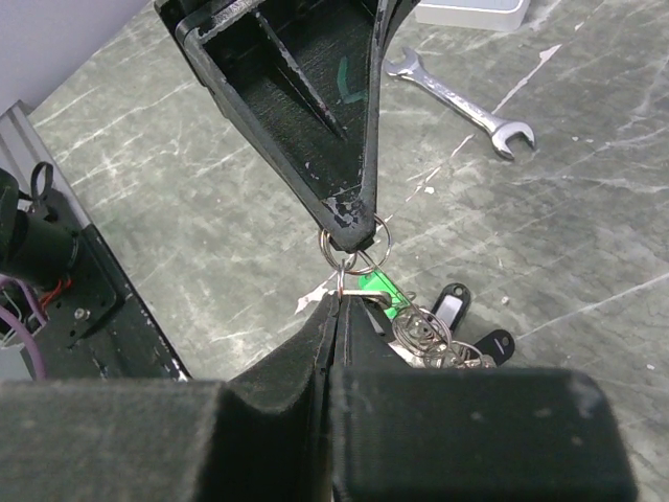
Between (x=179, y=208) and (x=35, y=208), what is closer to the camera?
(x=179, y=208)

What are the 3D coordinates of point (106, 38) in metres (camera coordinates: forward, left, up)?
(0.653, 0.322, 0.300)

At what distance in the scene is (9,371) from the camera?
465 millimetres

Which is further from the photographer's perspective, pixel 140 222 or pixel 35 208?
pixel 35 208

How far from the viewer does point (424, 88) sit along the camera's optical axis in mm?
418

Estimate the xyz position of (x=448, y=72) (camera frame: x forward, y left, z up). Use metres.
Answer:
(0.416, -0.107, 0.166)

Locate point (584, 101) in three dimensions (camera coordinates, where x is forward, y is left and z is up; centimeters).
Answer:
(35.7, -20.5, 12.2)

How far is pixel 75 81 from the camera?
2.053 ft

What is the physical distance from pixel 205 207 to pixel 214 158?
57mm

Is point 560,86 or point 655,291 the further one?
point 560,86

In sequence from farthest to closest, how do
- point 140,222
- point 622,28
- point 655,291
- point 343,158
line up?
point 140,222 → point 622,28 → point 655,291 → point 343,158

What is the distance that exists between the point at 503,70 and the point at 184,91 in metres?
0.356

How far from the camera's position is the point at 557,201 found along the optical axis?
1.105 ft

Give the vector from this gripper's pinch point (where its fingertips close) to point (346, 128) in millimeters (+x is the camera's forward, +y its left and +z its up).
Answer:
(4, -1, 60)

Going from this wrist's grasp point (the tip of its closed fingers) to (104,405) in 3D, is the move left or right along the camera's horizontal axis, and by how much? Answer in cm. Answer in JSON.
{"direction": "left", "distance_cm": 2.0}

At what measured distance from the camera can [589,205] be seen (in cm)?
32.7

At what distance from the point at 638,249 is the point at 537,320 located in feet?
0.283

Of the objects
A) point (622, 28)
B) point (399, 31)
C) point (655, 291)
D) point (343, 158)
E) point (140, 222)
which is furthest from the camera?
point (140, 222)

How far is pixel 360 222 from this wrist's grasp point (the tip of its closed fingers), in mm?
28

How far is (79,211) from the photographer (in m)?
0.522

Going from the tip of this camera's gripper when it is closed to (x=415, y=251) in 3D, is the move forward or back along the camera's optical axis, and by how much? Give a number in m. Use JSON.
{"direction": "forward", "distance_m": 0.213}

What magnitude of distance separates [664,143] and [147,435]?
40.2 cm

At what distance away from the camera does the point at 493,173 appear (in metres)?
0.363

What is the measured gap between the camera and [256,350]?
0.381 meters

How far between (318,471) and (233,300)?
358 mm

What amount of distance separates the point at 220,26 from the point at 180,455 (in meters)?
0.140

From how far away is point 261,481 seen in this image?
1.87 inches
